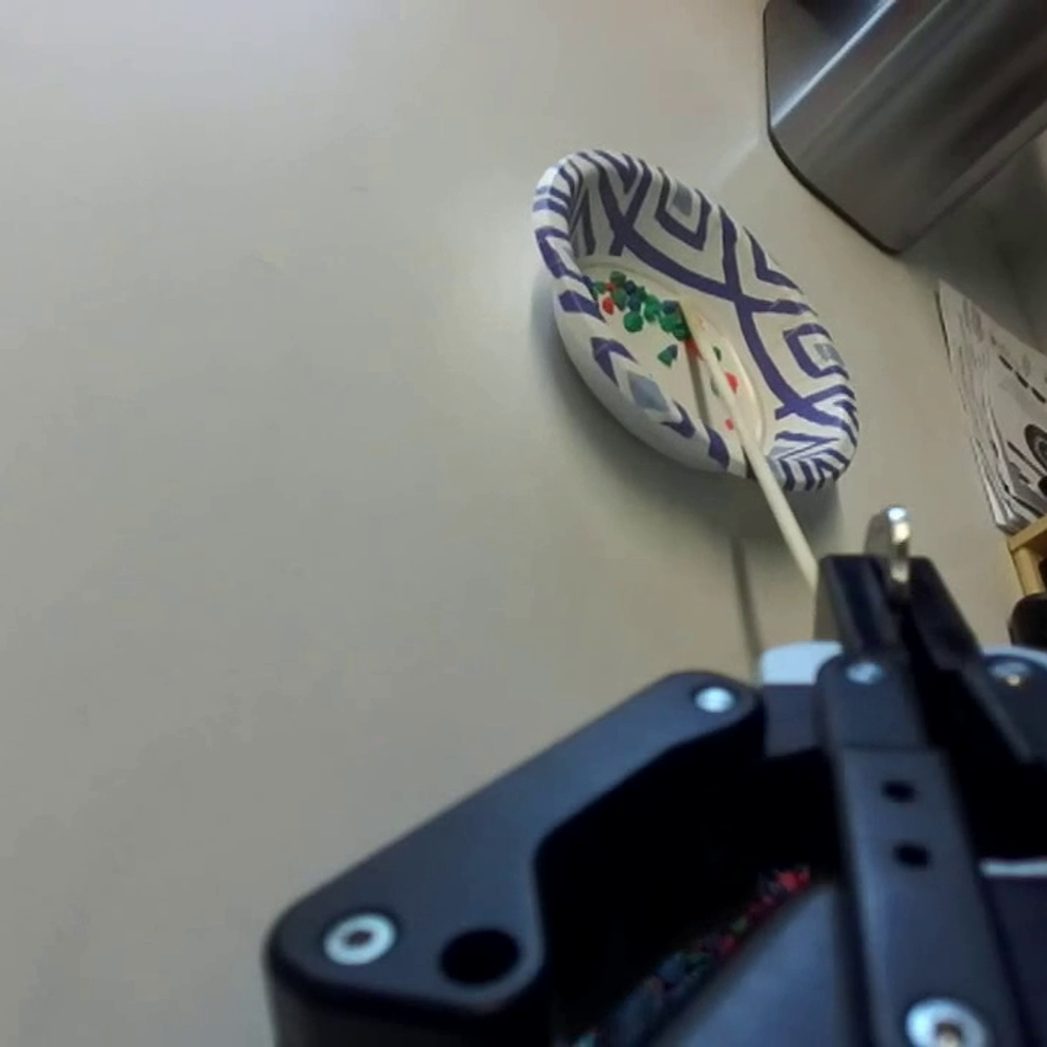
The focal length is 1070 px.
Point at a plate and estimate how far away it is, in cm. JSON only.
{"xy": [634, 230], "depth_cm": 41.6}
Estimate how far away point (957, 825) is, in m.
0.093
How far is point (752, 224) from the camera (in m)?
0.539
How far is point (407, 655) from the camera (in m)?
0.260
